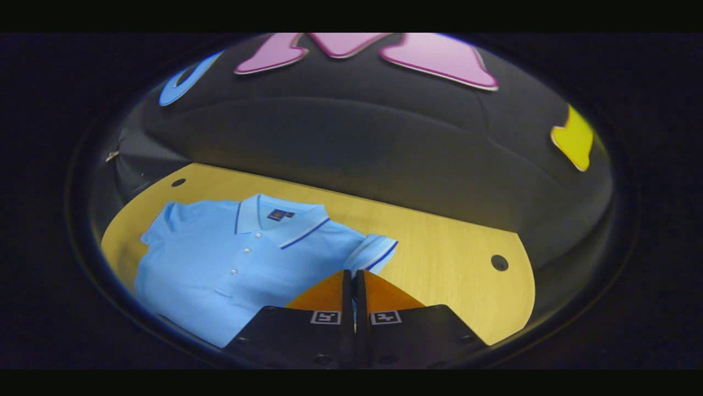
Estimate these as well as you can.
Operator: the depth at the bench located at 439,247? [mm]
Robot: about 281mm
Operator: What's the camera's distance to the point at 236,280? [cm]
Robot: about 17.0cm
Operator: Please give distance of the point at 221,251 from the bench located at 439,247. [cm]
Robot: about 39.5cm
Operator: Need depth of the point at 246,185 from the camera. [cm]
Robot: about 36.3cm
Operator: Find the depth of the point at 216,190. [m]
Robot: about 0.331m
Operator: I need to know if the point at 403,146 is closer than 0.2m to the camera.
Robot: no
